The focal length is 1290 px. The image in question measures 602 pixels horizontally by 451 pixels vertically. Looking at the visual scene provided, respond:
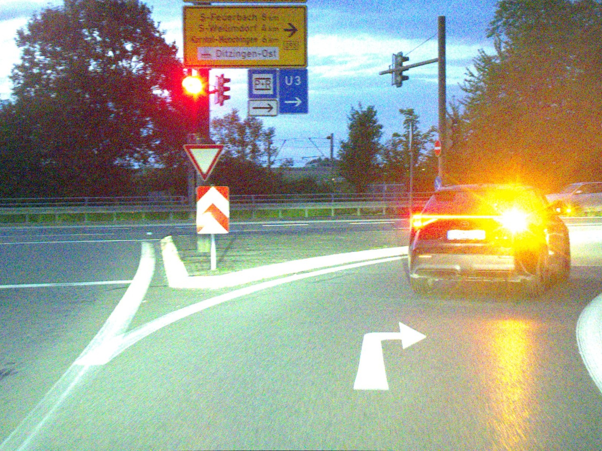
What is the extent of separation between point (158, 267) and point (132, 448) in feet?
53.9

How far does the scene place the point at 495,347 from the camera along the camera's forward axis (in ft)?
42.3

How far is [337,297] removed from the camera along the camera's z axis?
18.1 meters

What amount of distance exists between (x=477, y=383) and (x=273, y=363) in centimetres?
189

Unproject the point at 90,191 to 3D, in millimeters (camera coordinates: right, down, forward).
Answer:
(-10355, -1639, 63108)

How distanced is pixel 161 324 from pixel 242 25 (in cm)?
1229

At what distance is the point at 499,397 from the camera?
9.81 m

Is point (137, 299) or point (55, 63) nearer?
point (137, 299)

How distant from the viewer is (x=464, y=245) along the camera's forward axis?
17291mm

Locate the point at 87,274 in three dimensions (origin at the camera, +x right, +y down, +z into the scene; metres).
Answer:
(-3.75, 0.86, 22.63)

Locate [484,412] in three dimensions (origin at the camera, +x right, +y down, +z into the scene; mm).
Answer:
(1305, 1323, 9228)

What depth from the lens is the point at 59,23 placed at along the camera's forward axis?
62567 mm

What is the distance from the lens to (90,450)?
25.2 feet

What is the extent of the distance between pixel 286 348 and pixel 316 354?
17.7 inches

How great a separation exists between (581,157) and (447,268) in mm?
56110

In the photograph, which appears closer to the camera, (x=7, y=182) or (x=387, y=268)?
(x=387, y=268)

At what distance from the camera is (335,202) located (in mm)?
62449

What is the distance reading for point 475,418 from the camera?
9.02m

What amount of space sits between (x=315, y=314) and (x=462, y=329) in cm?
219

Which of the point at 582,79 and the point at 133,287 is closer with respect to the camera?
the point at 133,287

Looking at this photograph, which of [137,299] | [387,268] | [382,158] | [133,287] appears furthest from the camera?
[382,158]

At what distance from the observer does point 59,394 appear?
9.81 meters

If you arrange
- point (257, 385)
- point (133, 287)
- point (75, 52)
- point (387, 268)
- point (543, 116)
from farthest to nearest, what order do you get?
point (543, 116)
point (75, 52)
point (387, 268)
point (133, 287)
point (257, 385)
